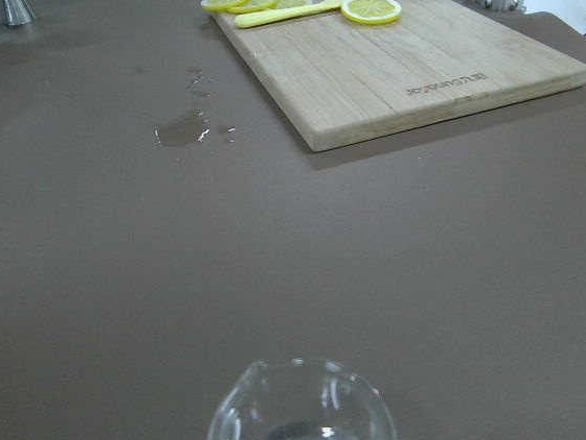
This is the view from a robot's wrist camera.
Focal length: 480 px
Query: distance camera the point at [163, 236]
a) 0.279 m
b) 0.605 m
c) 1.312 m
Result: a) 0.279 m
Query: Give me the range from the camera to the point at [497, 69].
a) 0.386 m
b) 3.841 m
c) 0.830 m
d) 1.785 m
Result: a) 0.386 m
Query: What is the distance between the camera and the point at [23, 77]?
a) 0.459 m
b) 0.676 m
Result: a) 0.459 m
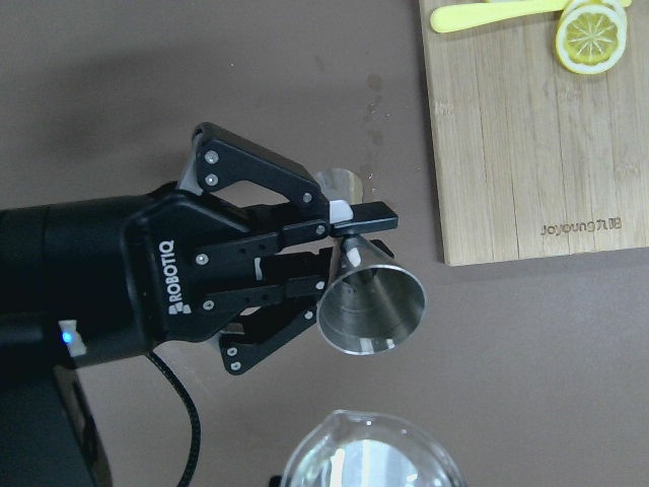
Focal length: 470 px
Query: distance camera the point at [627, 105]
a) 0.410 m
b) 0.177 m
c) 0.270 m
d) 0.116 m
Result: a) 0.410 m
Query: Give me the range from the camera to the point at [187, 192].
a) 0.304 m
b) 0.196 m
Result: b) 0.196 m
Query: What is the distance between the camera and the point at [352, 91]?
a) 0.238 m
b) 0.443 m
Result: b) 0.443 m
